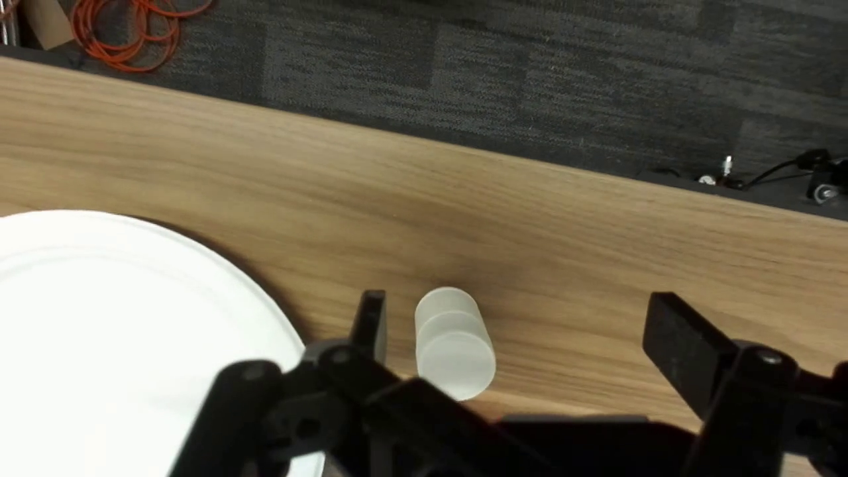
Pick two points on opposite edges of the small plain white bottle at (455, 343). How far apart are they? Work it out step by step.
Real span ≈ 3.1 cm
Edges: (415, 345), (492, 343)
Span in pixels = √((492 - 415)² + (345 - 343)²) = 77 px
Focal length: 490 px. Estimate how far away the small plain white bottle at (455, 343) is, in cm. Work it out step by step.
Distance = focal length · real span / span in pixels = 490 · 3.1 / 77 = 19.7 cm
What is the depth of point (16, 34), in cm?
116.4
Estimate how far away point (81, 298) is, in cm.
24.1
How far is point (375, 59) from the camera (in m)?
1.230
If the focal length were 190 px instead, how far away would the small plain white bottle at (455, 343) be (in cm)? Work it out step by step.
Distance = focal length · real span / span in pixels = 190 · 3.1 / 77 = 7.6 cm
